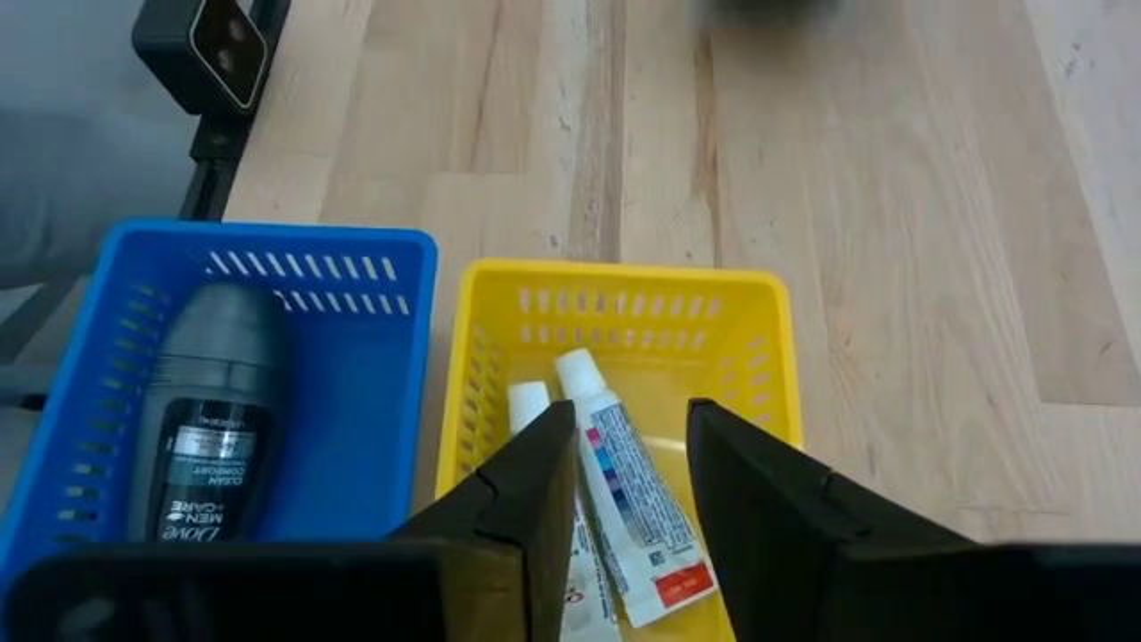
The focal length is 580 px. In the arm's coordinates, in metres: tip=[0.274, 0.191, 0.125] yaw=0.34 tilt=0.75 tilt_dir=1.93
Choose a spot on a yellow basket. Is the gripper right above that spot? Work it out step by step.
Yellow basket: pixel (758, 330)
Where the gripper would land: (608, 491)
Error right in the picture: about 0.053 m
Error up in the picture: about 0.053 m
Picture right, in the arm's axes = (cos(yaw), sin(yaw)) = (cos(0.34), sin(0.34)) = (0.943, 0.333)
Picture up, in the arm's axes = (-sin(yaw), cos(yaw)) = (-0.333, 0.943)
Move = error right * picture right + error up * picture up = 0.053 * (0.943, 0.333) + 0.053 * (-0.333, 0.943) = (0.032, 0.068) m
New position = tip + move = (0.274, 0.191) + (0.032, 0.068) = (0.306, 0.259) m
Length of the move = sqrt(0.032^2 + 0.068^2) = 0.075 m
Lined up (within 0.02 m)? 0.075 >= 0.02, so no
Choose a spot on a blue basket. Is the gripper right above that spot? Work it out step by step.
Blue basket: pixel (385, 268)
Where the gripper would land: (608, 491)
Error right in the picture: about -0.081 m
Error up in the picture: about 0.076 m
Picture right, in the arm's axes = (cos(yaw), sin(yaw)) = (cos(0.34), sin(0.34)) = (0.943, 0.333)
Picture up, in the arm's axes = (-sin(yaw), cos(yaw)) = (-0.333, 0.943)
Move = error right * picture right + error up * picture up = -0.081 * (0.943, 0.333) + 0.076 * (-0.333, 0.943) = (-0.102, 0.045) m
New position = tip + move = (0.274, 0.191) + (-0.102, 0.045) = (0.172, 0.236) m
Length of the move = sqrt((-0.102)^2 + 0.045^2) = 0.111 m
Lined up (within 0.02 m)? 0.111 >= 0.02, so no
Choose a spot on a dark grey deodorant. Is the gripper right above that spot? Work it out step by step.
Dark grey deodorant: pixel (213, 419)
Where the gripper would land: (608, 491)
Error right in the picture: about -0.133 m
Error up in the picture: about 0.020 m
Picture right, in the arm's axes = (cos(yaw), sin(yaw)) = (cos(0.34), sin(0.34)) = (0.943, 0.333)
Picture up, in the arm's axes = (-sin(yaw), cos(yaw)) = (-0.333, 0.943)
Move = error right * picture right + error up * picture up = -0.133 * (0.943, 0.333) + 0.020 * (-0.333, 0.943) = (-0.132, -0.025) m
New position = tip + move = (0.274, 0.191) + (-0.132, -0.025) = (0.142, 0.166) m
Length of the move = sqrt((-0.132)^2 + (-0.025)^2) = 0.134 m
Lined up (within 0.02 m)? 0.134 >= 0.02, so no
